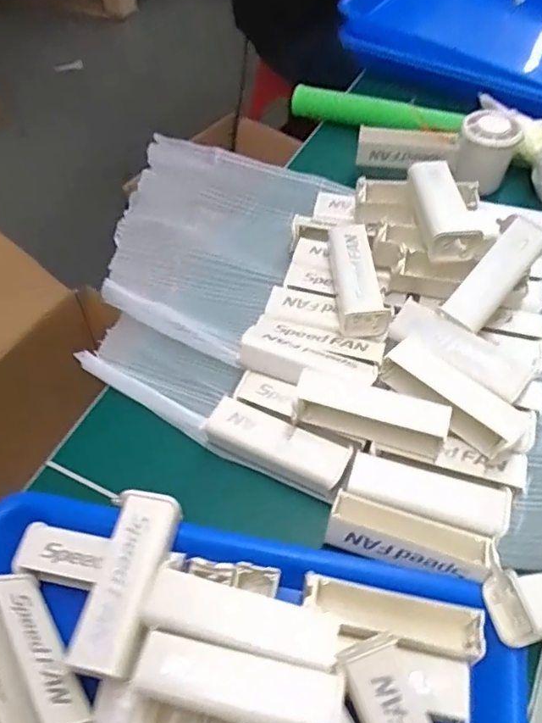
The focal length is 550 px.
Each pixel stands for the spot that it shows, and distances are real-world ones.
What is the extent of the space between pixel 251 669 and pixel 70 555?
137 mm

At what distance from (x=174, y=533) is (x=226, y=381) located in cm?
14.4

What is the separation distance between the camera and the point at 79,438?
41.1 cm

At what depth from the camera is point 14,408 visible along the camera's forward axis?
89.8cm

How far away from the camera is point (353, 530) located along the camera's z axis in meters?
0.335

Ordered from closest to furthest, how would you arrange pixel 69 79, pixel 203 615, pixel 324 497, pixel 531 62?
pixel 203 615, pixel 324 497, pixel 531 62, pixel 69 79

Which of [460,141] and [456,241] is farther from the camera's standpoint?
[460,141]

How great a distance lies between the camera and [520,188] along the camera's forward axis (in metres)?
0.616

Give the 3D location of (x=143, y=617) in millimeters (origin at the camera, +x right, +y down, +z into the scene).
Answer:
(-68, 136, 275)

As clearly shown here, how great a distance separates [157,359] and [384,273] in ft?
0.671

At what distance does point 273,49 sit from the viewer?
1269 mm

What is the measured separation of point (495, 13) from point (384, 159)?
362 millimetres

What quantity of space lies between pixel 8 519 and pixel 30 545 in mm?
28

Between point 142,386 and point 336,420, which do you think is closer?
point 336,420

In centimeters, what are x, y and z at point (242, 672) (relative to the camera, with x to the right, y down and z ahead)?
(-1.5, 15.8, 26.1)

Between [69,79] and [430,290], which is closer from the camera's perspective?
[430,290]

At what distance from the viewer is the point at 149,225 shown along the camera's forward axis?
0.534m

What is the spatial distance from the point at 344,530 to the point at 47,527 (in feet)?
0.628

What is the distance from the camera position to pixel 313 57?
1237 mm

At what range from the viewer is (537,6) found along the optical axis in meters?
0.766

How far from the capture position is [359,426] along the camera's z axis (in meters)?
0.372

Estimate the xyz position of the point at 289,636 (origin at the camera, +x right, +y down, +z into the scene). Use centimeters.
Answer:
(0.9, 14.2, 26.9)

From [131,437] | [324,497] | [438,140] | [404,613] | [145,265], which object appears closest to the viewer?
[404,613]
